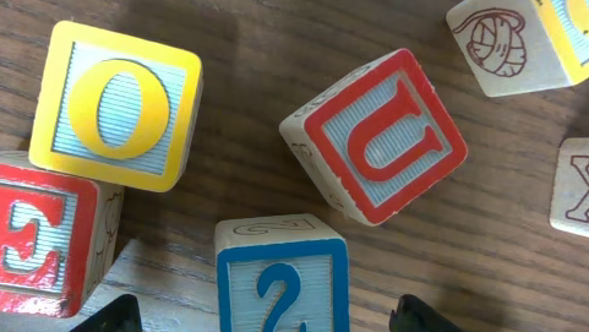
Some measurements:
The camera sees the point at [487, 169] at a depth of 12.9 centimetres.
The direct distance between the point at [151, 74] and the point at [318, 91] works out to 5.3 centimetres.
The point at [151, 74] has a depth from the camera of 7.7 centimetres.
When the point at [577, 87] and the point at [498, 41] are compared by distance to the camera, the closer is the point at [498, 41].
